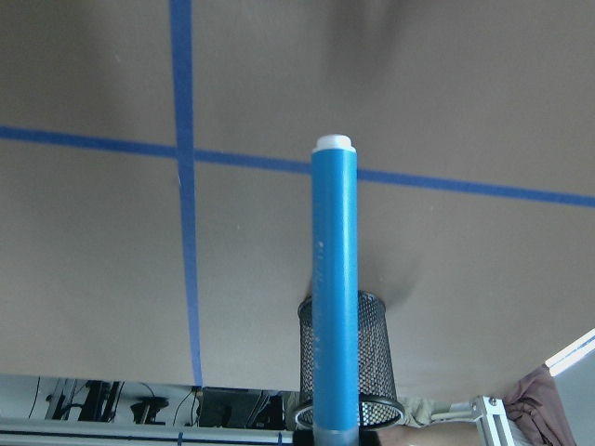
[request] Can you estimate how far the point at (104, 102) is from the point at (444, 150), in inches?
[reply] Just about 7.8 in.
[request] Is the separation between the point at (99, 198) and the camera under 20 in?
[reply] Yes
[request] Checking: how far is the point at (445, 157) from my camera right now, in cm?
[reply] It's 26.6 cm away.
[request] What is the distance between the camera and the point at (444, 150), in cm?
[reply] About 26.1 cm from the camera.
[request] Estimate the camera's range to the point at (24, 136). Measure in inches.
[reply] The point at (24, 136) sits about 9.7 in away.
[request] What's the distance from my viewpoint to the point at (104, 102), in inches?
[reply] Somewhere near 9.2 in.
